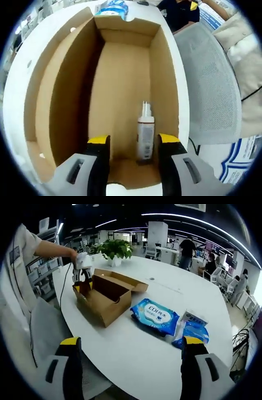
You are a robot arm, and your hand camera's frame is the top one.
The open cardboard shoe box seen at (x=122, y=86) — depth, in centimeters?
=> 17.7
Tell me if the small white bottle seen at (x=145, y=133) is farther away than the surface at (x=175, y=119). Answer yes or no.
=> yes
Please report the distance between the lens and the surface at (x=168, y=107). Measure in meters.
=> 0.118
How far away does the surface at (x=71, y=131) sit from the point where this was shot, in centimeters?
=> 10.5
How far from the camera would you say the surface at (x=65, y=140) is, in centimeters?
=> 8.4
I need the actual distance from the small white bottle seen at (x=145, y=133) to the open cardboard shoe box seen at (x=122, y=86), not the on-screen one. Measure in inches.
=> 4.1
